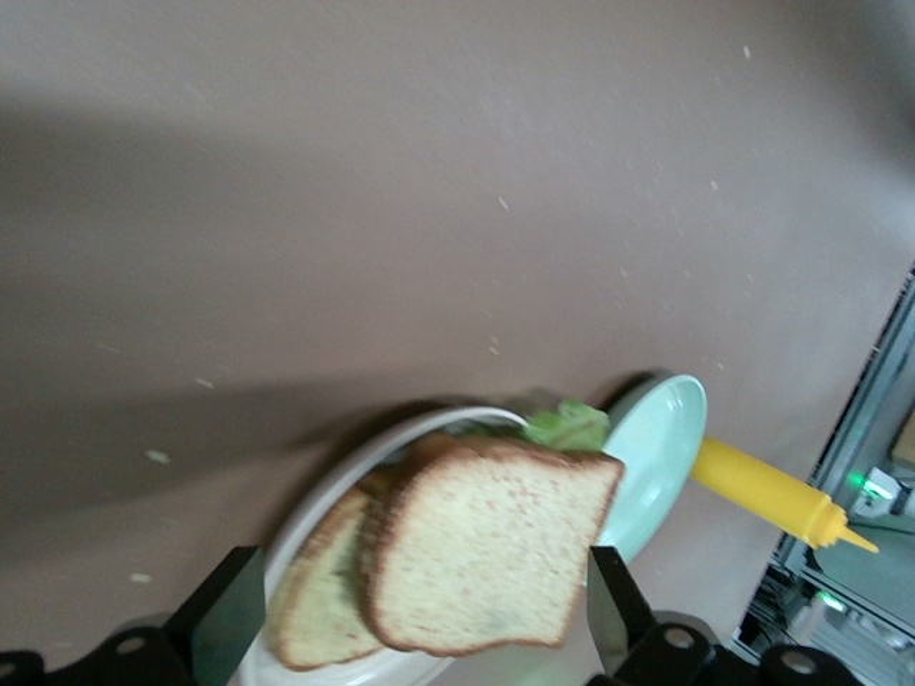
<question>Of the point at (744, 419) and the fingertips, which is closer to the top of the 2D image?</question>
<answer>The point at (744, 419) is closer to the top edge than the fingertips.</answer>
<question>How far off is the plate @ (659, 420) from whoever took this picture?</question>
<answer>Roughly 503 mm from the viewpoint.</answer>
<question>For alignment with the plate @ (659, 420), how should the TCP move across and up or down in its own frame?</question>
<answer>The sideways and vertical offset from the gripper's axis to the plate @ (659, 420) is 189 mm to the right and 33 mm down.</answer>
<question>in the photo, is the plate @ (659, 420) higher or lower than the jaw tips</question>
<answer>In the photo, the plate @ (659, 420) appears higher than the jaw tips.</answer>
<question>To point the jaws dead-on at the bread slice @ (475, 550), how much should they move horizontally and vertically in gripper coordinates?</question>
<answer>The gripper should go 17 mm to the right and 47 mm down.</answer>
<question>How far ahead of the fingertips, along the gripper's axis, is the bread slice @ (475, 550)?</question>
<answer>Approx. 105 mm.</answer>
